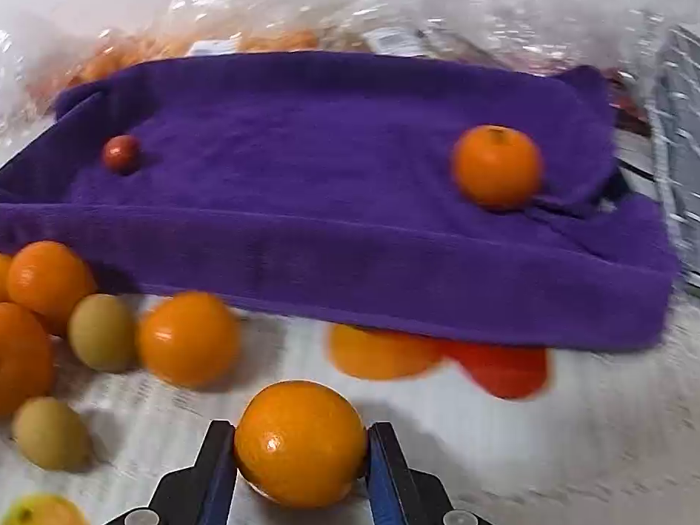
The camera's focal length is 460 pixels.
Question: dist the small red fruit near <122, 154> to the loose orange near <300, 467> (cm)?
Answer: 21.8

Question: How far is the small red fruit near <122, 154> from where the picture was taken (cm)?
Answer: 24.1

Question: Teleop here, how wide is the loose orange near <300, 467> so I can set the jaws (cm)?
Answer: 3.3

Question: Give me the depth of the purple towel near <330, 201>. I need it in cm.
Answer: 21.4

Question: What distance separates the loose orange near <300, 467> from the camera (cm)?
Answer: 10.1

